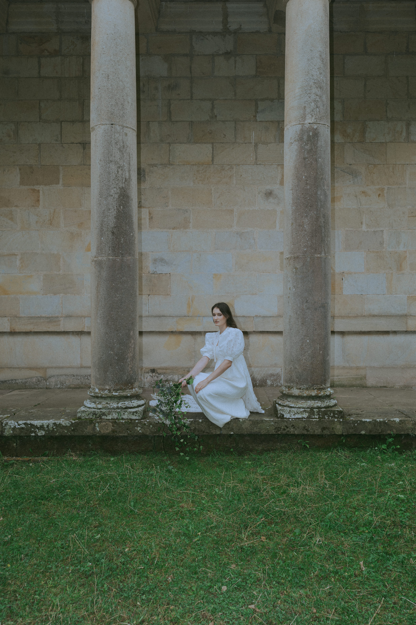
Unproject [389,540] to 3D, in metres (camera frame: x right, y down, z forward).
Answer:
(1.40, 1.75, 3.82)

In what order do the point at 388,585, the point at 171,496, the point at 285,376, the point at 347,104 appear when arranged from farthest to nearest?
1. the point at 347,104
2. the point at 285,376
3. the point at 171,496
4. the point at 388,585

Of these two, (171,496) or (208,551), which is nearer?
(208,551)

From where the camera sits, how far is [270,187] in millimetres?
8106

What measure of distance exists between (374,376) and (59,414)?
504 cm

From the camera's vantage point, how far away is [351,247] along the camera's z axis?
26.6 feet

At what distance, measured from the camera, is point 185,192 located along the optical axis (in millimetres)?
8146

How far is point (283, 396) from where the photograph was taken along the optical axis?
5910 millimetres

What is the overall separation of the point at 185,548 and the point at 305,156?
14.1ft

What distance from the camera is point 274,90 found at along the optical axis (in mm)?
8009

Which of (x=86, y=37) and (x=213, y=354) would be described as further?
(x=86, y=37)

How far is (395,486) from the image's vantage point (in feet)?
15.1

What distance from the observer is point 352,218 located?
26.5 feet

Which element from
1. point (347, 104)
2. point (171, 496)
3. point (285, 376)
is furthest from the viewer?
point (347, 104)

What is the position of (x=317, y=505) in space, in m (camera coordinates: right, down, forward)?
(0.95, 1.67, 4.30)

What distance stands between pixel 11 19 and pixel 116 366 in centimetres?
633

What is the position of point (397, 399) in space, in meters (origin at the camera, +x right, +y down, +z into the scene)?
(2.68, 1.22, 6.90)

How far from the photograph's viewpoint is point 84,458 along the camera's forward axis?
5.56 meters

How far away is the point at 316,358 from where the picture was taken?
5743 mm

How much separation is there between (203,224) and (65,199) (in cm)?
236

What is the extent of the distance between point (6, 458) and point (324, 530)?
364 centimetres

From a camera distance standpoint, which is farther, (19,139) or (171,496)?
(19,139)

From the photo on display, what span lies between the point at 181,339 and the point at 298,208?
3.39 meters
